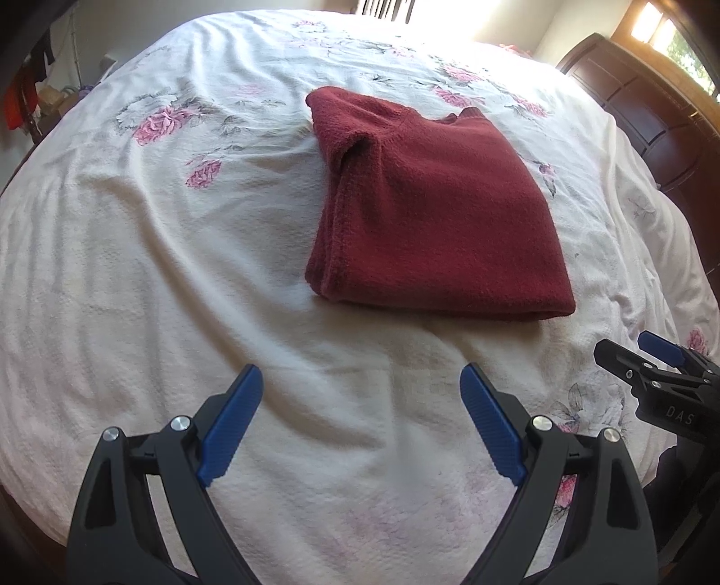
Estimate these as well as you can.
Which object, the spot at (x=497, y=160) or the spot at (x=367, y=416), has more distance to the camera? spot at (x=497, y=160)
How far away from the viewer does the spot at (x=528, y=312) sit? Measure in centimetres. 21.5
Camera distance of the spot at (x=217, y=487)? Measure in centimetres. 13.1
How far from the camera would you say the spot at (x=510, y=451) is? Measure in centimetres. 6.8
